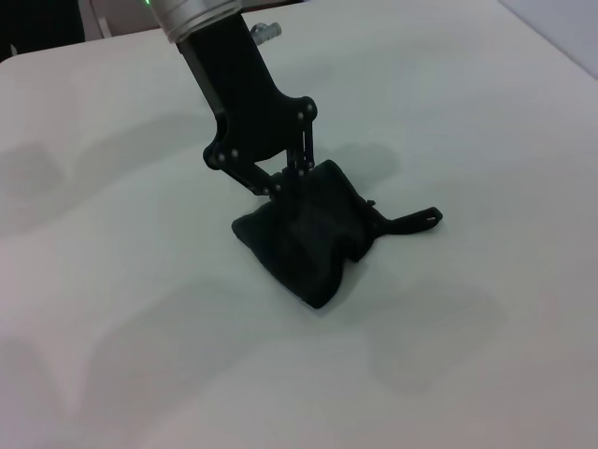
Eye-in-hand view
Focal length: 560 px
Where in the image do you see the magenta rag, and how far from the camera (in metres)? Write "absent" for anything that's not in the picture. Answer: absent
Is there a rag in this image? Answer: Yep.
What's the z-distance of the spot at pixel x=194, y=103 from the camera in metres? Just the number. Answer: 0.566
Which of the two, the spot at pixel x=577, y=102 or the spot at pixel x=301, y=250, is further from the camera? Answer: spot at pixel x=577, y=102
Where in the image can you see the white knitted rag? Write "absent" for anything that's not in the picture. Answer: absent
